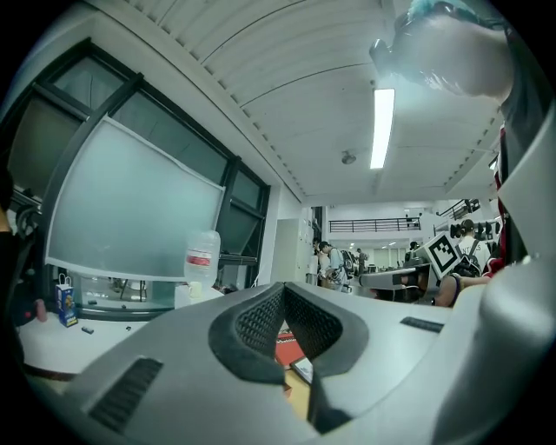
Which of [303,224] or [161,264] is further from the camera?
[303,224]

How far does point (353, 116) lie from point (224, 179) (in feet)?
6.432

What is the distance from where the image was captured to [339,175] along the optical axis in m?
2.497

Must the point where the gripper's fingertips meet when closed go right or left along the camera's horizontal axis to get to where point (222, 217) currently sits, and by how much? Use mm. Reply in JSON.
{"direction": "left", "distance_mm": 742}

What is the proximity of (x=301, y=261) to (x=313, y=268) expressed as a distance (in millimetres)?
777

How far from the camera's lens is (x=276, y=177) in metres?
2.435

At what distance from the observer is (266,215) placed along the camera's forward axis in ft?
8.199

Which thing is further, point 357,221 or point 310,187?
point 357,221

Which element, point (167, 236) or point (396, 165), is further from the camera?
point (396, 165)

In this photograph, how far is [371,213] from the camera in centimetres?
633.2

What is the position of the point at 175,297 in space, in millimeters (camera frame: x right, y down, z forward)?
(-822, 611, 797)

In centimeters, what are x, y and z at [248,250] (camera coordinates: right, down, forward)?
(-56.0, 54.9, 234.9)

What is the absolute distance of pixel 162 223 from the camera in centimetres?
104.4

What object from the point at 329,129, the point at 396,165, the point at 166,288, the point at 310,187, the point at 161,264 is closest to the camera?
the point at 161,264

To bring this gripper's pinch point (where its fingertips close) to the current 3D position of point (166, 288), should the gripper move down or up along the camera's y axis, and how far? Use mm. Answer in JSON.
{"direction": "down", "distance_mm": 704}

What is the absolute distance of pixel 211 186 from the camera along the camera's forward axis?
5.207 feet

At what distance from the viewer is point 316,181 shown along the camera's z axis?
2842 millimetres

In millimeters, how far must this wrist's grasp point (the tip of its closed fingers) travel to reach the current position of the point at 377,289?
206

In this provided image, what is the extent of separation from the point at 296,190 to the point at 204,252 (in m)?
2.656

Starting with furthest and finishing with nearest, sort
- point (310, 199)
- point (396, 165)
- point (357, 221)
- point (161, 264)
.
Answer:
1. point (357, 221)
2. point (310, 199)
3. point (396, 165)
4. point (161, 264)

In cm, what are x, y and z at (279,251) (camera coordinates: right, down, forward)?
(-0.1, 51.1, 215.0)

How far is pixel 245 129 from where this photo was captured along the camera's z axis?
5.060ft

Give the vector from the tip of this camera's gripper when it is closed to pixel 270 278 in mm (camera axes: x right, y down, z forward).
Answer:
(-152, 901, 1956)

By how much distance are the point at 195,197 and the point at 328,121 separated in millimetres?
1945

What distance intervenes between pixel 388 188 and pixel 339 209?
4.796 metres

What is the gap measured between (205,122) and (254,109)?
63.5cm

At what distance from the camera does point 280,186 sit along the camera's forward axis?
8.495 feet
